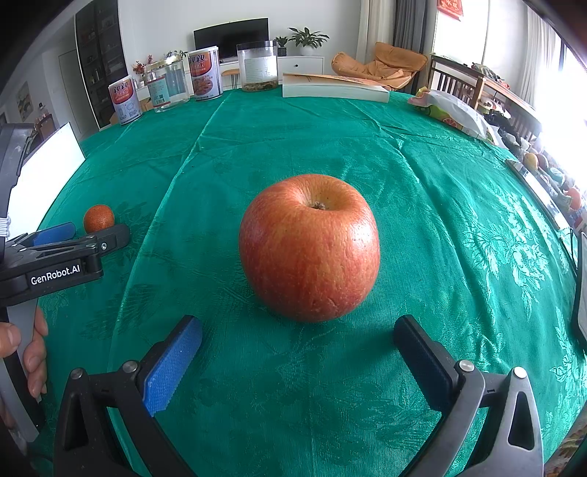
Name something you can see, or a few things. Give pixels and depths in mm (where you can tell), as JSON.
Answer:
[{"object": "plastic bag", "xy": [453, 112], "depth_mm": 276}, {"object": "tangerine", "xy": [98, 217]}, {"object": "large red apple", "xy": [309, 247], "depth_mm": 76}]

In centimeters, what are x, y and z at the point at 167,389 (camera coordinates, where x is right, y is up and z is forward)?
(-5.1, -5.4, 6.6)

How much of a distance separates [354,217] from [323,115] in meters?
0.26

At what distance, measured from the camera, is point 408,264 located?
0.13m

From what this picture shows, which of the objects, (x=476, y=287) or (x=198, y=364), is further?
(x=476, y=287)

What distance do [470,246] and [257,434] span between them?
0.19 metres

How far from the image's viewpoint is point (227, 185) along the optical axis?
0.18m

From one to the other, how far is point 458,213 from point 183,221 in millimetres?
227

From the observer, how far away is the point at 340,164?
0.20m

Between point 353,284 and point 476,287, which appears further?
point 476,287

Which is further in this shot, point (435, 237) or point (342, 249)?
point (435, 237)

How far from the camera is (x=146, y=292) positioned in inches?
4.72

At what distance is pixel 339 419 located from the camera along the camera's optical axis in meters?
0.08

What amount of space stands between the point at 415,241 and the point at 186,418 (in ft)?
0.58

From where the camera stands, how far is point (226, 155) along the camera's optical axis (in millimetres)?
209

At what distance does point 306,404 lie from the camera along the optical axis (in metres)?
0.09

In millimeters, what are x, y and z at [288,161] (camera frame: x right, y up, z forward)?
(-7, 85, 198)

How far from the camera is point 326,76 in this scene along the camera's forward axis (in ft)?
1.10
